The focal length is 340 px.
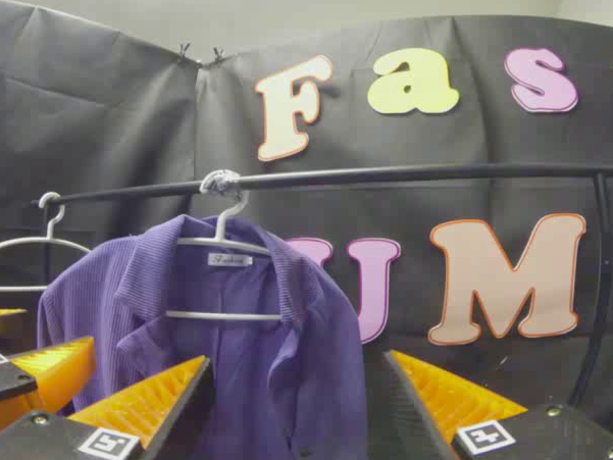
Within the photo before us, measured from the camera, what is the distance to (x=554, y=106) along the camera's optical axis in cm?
56.2

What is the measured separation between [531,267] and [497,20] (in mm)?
784

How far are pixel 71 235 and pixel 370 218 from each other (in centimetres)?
71.8

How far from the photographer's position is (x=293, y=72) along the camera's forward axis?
35.03 inches

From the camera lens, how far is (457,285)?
0.626 m

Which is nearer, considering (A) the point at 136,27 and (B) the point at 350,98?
(B) the point at 350,98

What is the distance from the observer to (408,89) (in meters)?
0.731

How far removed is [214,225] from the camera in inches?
14.80

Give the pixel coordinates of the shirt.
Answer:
(241,360)

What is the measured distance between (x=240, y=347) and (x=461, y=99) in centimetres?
75.8

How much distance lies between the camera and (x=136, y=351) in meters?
0.275

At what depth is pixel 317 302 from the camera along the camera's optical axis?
433 mm

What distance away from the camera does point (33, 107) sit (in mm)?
571

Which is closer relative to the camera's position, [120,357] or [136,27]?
[120,357]

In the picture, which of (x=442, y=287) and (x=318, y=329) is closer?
(x=318, y=329)

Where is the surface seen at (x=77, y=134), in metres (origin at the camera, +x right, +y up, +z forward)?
(-0.584, 0.277, 0.644)

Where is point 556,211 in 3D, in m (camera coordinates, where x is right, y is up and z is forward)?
(0.538, 0.041, 0.545)

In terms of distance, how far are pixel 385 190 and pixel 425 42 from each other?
20.18 inches
